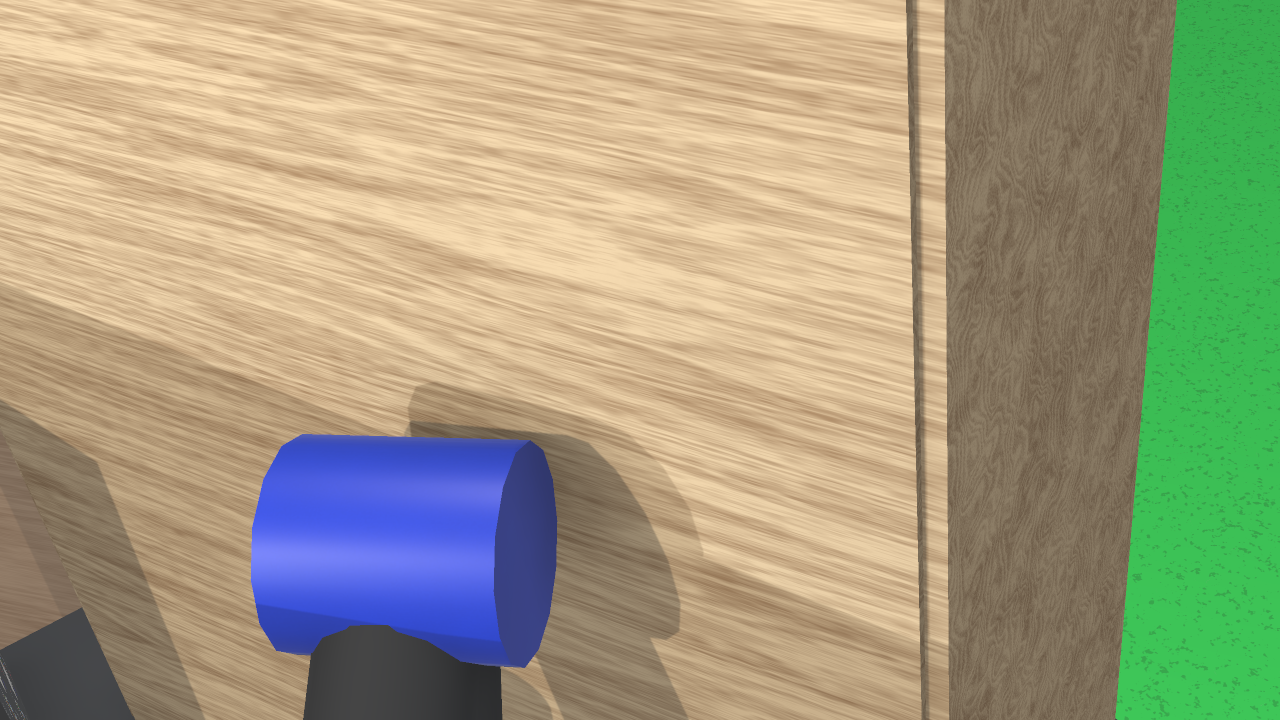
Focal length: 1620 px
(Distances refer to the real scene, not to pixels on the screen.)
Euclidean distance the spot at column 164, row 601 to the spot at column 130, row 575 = 2 centimetres
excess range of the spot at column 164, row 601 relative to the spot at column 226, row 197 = 22 centimetres
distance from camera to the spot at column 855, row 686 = 54 centimetres
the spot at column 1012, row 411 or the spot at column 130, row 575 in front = The spot at column 1012, row 411
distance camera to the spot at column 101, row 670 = 93 centimetres
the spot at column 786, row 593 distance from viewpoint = 53 centimetres
